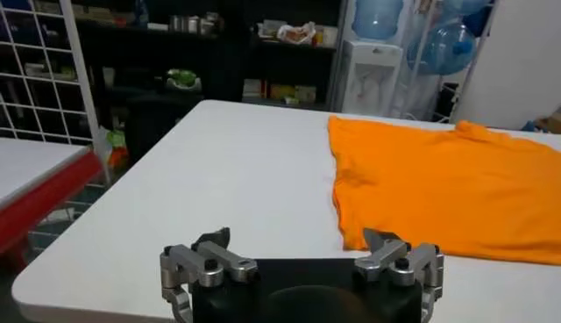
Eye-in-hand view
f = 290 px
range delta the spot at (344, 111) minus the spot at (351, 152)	1.257 meters
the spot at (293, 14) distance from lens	1.866 meters
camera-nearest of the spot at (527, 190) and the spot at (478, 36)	the spot at (527, 190)
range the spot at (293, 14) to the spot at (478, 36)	1.100 meters
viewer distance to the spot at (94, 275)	0.270 meters
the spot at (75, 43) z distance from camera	0.442 meters
